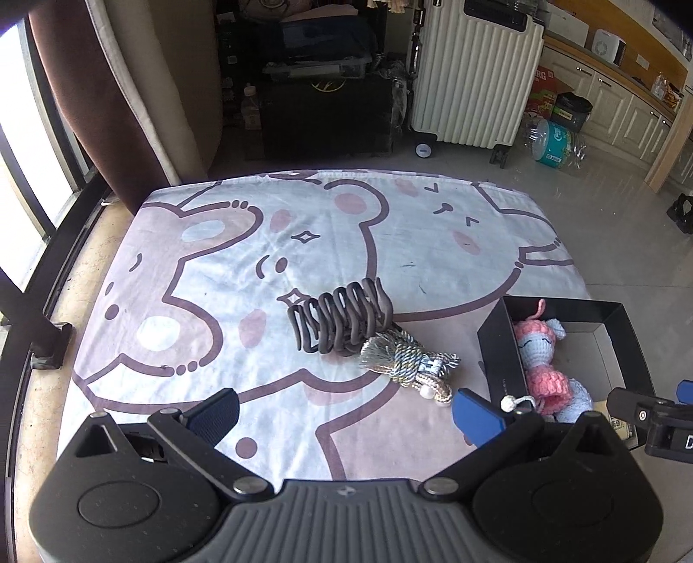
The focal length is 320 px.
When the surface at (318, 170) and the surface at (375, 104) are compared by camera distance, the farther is the surface at (375, 104).
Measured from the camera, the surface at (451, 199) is 19 in away.
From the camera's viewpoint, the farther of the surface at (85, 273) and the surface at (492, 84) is the surface at (492, 84).
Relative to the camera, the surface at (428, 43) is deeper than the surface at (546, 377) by 13 in.
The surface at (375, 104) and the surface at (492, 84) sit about 14 in from each other.
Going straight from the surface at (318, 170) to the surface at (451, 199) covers 9 in.
